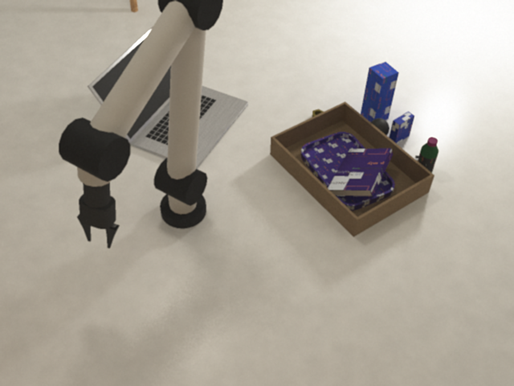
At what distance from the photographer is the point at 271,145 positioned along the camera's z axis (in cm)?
199.1

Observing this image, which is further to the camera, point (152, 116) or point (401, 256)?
point (152, 116)

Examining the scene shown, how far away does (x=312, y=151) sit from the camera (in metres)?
2.03

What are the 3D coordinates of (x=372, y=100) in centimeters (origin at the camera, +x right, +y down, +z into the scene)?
(37.2, -29.9, 207.6)

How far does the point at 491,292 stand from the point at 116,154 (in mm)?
1040

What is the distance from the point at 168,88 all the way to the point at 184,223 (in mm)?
583

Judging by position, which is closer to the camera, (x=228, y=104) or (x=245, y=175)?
(x=245, y=175)

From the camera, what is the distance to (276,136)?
1.98 m

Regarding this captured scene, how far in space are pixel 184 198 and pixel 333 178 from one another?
0.47 m

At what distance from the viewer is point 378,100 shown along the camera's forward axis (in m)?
2.05

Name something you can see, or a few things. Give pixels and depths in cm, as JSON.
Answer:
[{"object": "bottle", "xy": [429, 153], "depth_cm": 191.0}]

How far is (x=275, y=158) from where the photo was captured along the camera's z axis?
2.01 metres

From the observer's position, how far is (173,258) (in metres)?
1.75

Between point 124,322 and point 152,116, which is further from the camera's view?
point 152,116

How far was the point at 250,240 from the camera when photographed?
1798mm

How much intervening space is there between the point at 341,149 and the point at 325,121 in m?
0.11

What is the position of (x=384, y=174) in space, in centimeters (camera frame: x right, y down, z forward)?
(38.7, -5.5, 195.7)

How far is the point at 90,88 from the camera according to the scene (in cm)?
193.8
